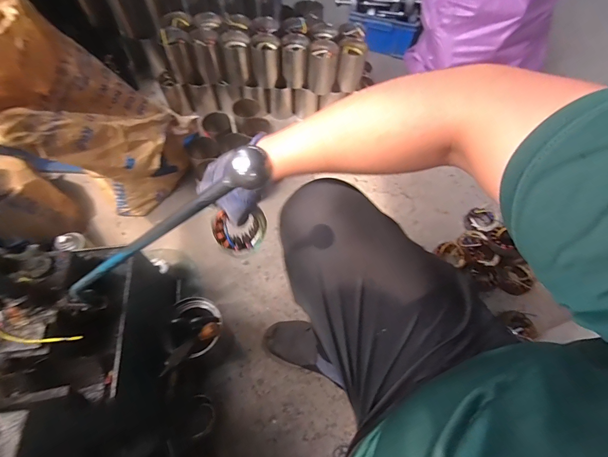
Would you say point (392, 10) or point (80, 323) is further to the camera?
point (392, 10)

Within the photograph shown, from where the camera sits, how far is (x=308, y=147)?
0.34 meters

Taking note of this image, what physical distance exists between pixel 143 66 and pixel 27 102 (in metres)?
0.68

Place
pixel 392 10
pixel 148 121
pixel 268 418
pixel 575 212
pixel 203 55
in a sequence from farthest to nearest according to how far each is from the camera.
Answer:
pixel 392 10 → pixel 203 55 → pixel 148 121 → pixel 268 418 → pixel 575 212

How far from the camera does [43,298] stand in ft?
1.53

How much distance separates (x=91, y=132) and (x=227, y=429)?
0.69 m

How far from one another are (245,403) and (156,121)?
728mm

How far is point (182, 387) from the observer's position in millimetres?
689

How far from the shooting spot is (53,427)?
0.37 metres

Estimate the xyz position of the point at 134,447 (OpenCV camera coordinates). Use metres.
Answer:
(-0.307, 0.396, 0.581)

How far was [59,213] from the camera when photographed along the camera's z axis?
32.78 inches

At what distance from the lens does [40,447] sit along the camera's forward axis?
35.2cm

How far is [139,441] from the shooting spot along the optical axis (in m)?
0.59

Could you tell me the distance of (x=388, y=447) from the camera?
0.32 metres

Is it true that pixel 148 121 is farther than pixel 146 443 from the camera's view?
Yes

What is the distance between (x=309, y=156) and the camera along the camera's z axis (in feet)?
1.14

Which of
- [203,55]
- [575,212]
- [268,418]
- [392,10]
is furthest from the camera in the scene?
[392,10]

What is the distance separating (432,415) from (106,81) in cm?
90.5

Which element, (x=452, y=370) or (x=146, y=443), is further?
(x=146, y=443)

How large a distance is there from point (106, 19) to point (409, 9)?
3.556 ft

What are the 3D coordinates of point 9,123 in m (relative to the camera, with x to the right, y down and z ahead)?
(-0.510, -0.181, 0.551)

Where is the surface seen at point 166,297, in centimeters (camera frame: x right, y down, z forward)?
(-31.0, 15.6, 72.2)

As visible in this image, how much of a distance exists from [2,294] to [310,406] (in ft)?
1.99
